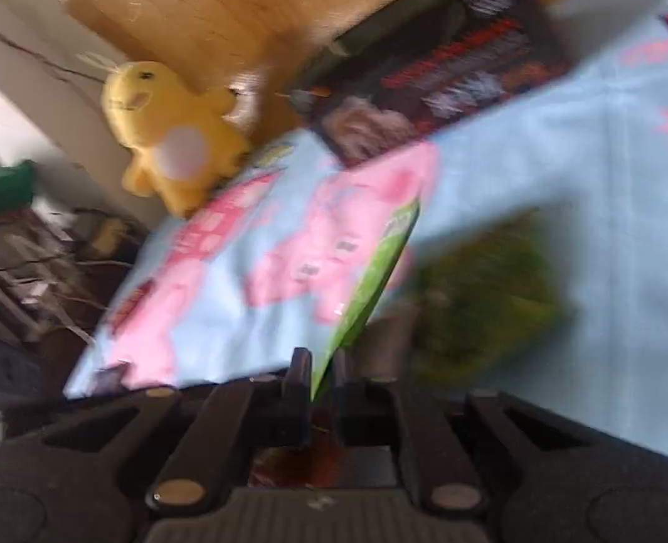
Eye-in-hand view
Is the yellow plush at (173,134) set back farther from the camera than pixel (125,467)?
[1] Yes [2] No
1
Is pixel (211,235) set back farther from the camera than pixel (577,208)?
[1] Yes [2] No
1
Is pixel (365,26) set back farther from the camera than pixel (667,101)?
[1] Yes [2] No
1
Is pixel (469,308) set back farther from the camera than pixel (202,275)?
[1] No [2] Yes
1
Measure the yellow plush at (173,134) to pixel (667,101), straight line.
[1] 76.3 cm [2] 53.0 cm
2
